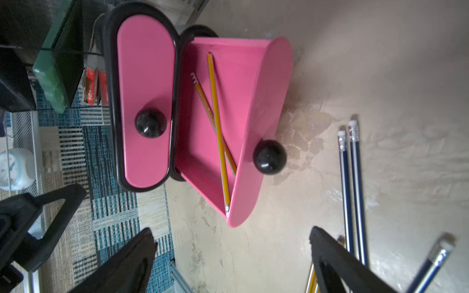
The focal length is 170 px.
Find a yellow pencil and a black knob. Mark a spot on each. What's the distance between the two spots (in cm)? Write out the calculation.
Yellow pencil: pixel (209, 55), depth ≈ 21.0 cm
Black knob: pixel (269, 156), depth ≈ 15.0 cm
Difference across the image ≈ 13.2 cm
Depth difference = 21.0 − 15.0 = 6.0 cm
Straight-line distance = √(difference across the image² + depth difference²) = √(13.2² + 6.0²) = 14.5 cm
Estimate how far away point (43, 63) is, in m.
0.281
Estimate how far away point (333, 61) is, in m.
0.175
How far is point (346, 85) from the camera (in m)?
0.168
